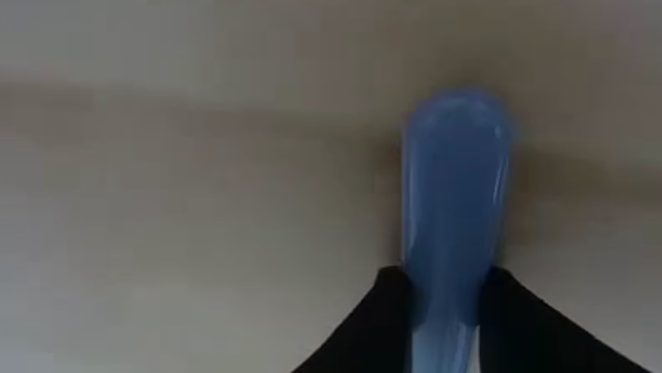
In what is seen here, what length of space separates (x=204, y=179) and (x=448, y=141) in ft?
0.165

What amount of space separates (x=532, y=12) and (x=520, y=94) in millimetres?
14

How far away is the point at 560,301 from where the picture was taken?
0.107 metres

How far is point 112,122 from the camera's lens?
0.111 metres

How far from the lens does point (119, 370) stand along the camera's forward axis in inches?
5.78

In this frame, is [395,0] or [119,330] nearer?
[395,0]

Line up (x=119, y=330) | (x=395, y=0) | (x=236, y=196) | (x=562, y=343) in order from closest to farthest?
(x=562, y=343) → (x=395, y=0) → (x=236, y=196) → (x=119, y=330)

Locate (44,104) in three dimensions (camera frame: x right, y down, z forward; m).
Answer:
(-0.055, -0.016, 0.113)

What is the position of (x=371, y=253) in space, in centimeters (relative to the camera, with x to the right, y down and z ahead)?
(0.9, 1.4, 11.2)

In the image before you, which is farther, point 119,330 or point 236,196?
point 119,330

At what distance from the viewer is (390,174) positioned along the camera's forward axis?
0.103 meters

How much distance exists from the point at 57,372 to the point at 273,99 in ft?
0.338

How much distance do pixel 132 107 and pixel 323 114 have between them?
3.7cm

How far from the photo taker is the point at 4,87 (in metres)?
0.113

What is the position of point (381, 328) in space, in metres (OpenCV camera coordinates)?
(0.007, 0.020, 0.076)

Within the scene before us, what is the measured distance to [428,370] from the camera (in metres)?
0.110

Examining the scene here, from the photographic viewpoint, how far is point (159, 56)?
4.04 inches

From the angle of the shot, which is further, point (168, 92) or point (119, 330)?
point (119, 330)

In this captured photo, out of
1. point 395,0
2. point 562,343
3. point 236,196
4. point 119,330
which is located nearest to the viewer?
point 562,343

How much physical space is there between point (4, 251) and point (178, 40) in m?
0.072

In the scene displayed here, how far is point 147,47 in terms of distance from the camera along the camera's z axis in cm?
10.2

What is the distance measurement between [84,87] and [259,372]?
0.075 m

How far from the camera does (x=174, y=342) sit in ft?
0.450
